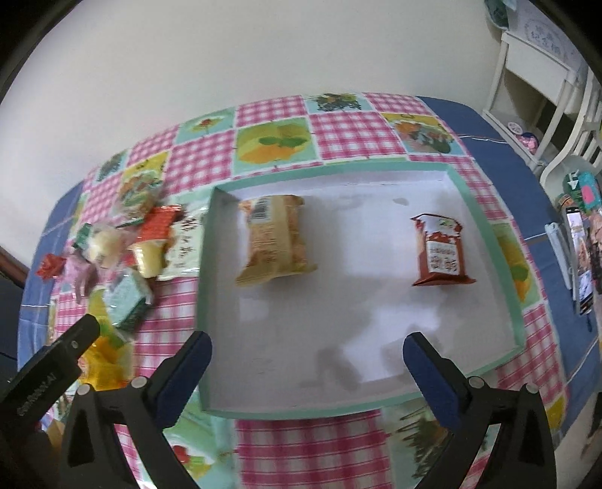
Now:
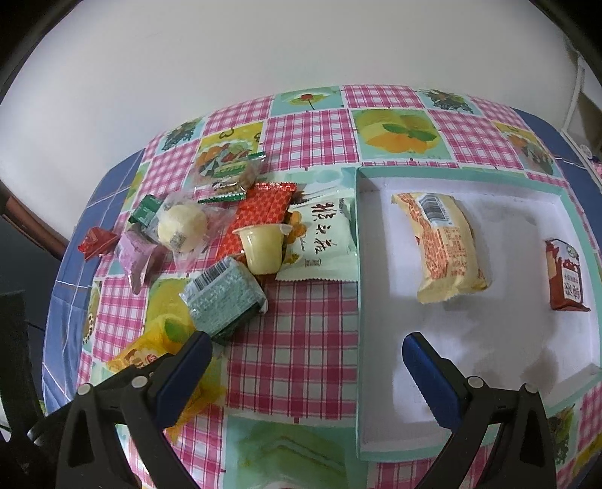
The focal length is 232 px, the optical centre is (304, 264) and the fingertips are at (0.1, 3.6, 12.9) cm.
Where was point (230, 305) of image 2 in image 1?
[128, 302]
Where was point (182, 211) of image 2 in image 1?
[102, 236]
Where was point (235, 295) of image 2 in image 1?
[130, 294]
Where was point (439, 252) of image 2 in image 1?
[251, 245]
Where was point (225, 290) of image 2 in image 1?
[125, 291]
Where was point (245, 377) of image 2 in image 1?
[142, 355]
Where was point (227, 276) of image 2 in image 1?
[126, 281]
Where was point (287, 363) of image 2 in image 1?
[166, 342]
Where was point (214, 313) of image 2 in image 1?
[119, 310]
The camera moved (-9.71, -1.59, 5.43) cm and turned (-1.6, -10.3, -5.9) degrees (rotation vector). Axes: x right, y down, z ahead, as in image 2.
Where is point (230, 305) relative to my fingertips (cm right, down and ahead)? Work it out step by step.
In image 1: (128, 302)
Lens distortion: too large to triangulate
Estimated depth ~ 16.8 cm
Right of the camera ~ -5.6 cm
Down from the camera ~ 3.1 cm
Offset = (right, down, depth) - fingertips = (-5.6, 3.1, 16.8) - (0.1, 3.6, 12.9) = (-5.7, -0.5, 3.9) cm
Between the fingers? no
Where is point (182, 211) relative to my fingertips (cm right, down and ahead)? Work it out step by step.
In image 1: (102, 236)
Lens distortion: too large to triangulate
Estimated depth ~ 21.1 cm
Right of the camera ~ -12.7 cm
Down from the camera ~ -5.5 cm
Offset = (right, down, depth) - fingertips = (-12.7, -5.5, 21.1) - (0.1, 3.6, 12.9) = (-12.8, -9.1, 8.2) cm
Between the fingers? no
